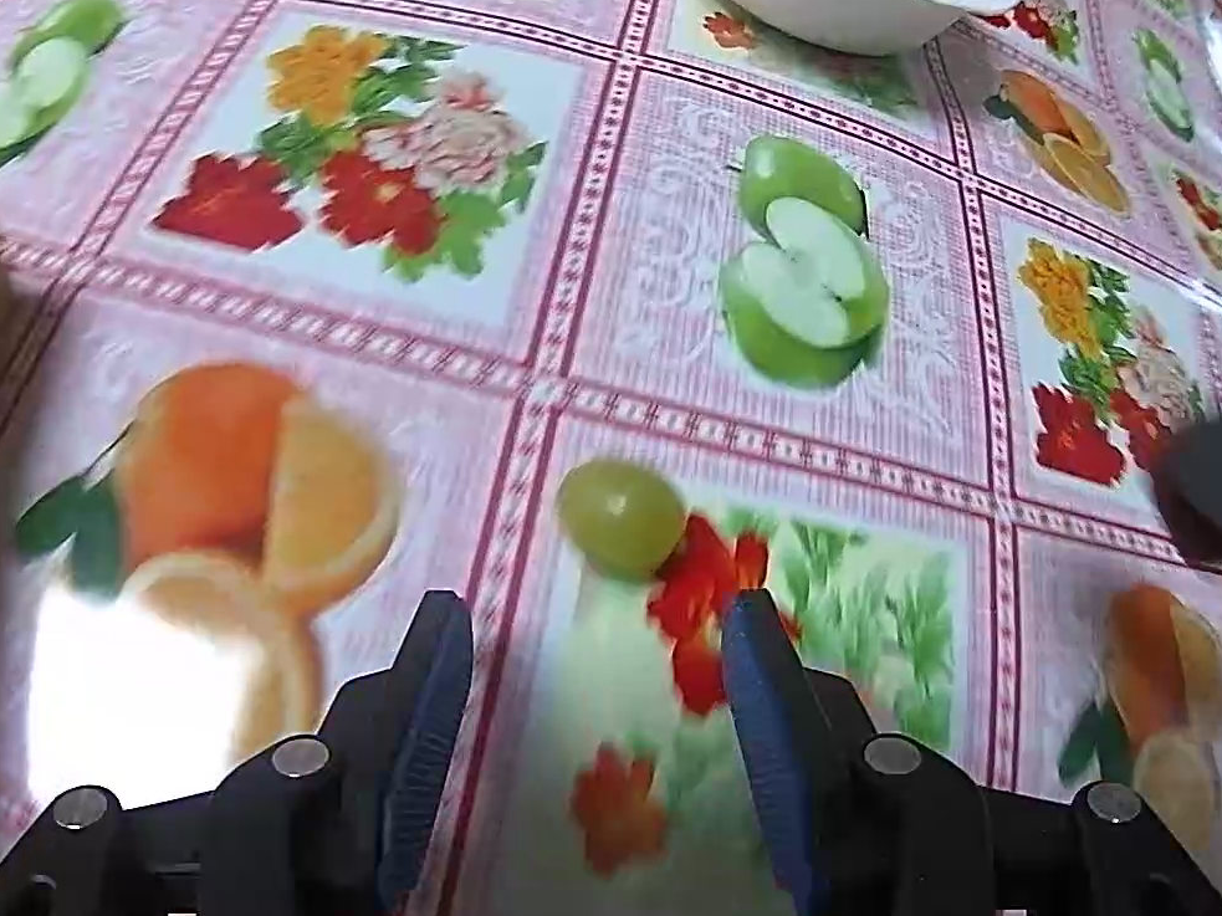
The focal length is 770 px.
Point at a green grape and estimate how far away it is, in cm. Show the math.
Pixel: (620, 520)
Endpoints: (557, 490), (676, 545)
Apparent span = sqrt((676 - 557)^2 + (545 - 490)^2) = 131 px
True span ≈ 2.6 cm
Distance from the camera = focal length * true span / apparent span = 770 * 2.6 / 131 = 15.3 cm
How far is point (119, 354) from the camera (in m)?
0.152
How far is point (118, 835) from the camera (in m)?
0.062
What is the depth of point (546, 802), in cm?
13.0
